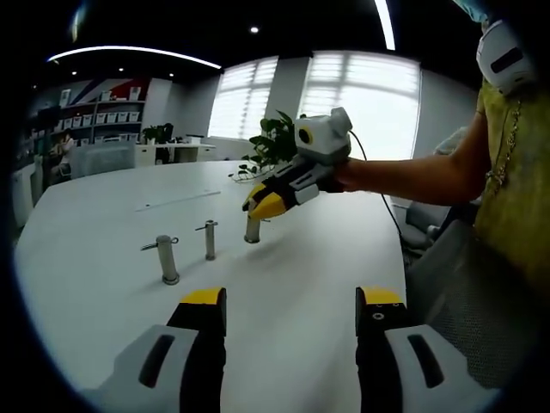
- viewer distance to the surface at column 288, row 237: 379 mm
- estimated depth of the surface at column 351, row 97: 2051 mm
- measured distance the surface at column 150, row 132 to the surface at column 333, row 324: 3452 mm
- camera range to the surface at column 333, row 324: 185 mm
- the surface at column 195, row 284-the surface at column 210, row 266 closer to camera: the surface at column 195, row 284
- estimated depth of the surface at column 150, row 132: 2214 mm
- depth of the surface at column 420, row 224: 1467 mm
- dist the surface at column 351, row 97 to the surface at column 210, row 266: 2617 mm
